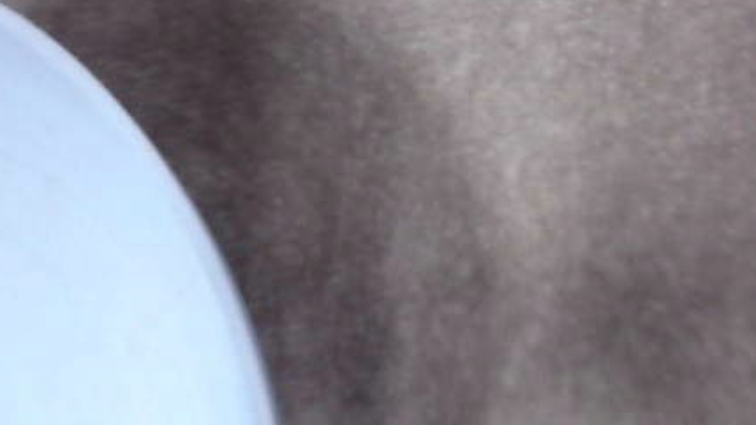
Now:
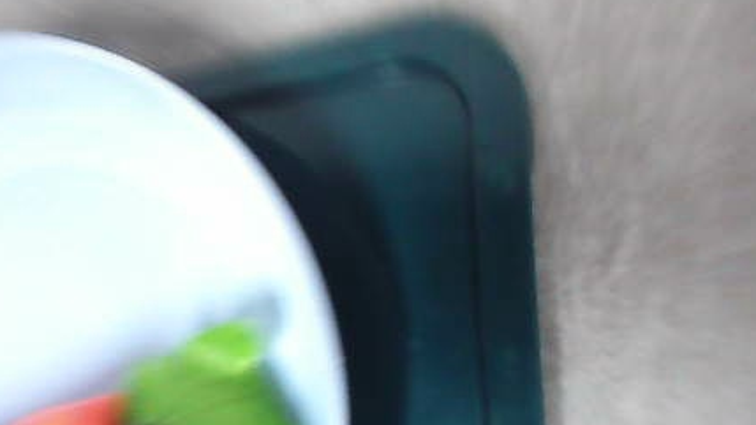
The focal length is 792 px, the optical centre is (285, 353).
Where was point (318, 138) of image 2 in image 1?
out of view
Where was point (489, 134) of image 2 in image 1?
out of view
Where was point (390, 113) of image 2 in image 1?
out of view
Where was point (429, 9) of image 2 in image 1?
out of view
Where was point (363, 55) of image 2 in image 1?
out of view
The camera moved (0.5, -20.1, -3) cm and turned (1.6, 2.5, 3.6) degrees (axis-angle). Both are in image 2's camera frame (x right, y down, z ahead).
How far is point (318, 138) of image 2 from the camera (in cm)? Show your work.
Same point in image 1: out of view, so can't triangulate
Depth ~ 20.2 cm
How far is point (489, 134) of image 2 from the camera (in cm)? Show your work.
Same point in image 1: out of view, so can't triangulate
Depth ~ 18.2 cm
